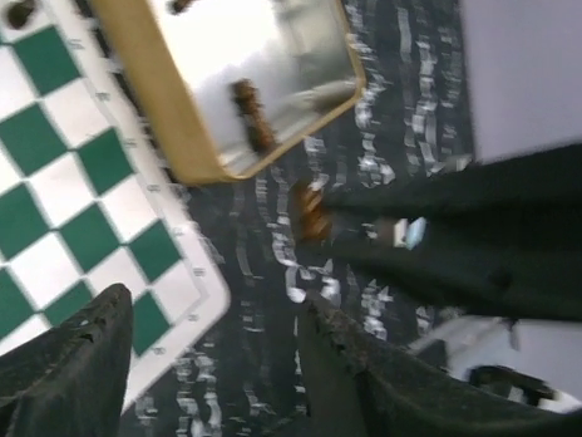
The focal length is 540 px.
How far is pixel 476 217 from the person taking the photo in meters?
0.242

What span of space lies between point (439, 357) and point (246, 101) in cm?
41.0

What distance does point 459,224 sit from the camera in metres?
0.244

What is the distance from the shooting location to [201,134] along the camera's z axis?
1.167ft

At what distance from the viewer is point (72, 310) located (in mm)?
336

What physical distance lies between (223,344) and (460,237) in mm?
249

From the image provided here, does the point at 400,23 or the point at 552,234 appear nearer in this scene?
the point at 552,234

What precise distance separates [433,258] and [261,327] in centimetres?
25.9

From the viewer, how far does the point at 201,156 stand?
36.8cm

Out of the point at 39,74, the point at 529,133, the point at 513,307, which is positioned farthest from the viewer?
the point at 529,133

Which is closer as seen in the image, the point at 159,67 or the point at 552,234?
the point at 552,234

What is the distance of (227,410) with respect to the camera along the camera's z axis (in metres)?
0.434

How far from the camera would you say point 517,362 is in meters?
0.830

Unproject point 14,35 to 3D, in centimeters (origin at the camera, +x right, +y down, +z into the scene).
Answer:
(-16.8, -11.1, 31.3)

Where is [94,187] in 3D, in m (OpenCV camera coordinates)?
(-0.131, -0.021, 0.350)

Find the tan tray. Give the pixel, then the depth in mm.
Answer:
(131,67), 362 mm

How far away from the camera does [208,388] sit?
1.376 feet

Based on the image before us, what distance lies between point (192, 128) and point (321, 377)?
277 millimetres
